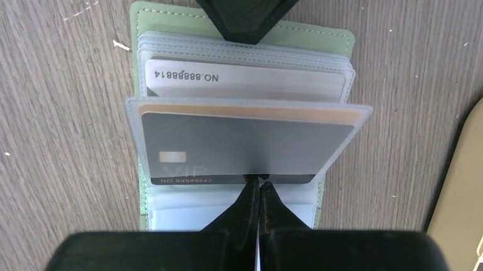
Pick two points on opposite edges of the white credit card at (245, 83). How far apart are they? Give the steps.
Physical span ≈ 8.5 cm
Endpoints: (146, 77), (342, 89)
Span in the image = √((342 - 146)² + (89 - 77)²) = 196 px
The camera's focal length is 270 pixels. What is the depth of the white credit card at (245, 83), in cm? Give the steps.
Distance from the camera = focal length × physical span / span in the image = 270 × 8.5 / 196 = 11.7 cm
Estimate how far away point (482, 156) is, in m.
0.159
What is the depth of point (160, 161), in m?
0.121
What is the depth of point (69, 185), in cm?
13.4
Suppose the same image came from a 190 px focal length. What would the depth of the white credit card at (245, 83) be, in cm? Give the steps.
Distance from the camera = focal length × physical span / span in the image = 190 × 8.5 / 196 = 8.2 cm
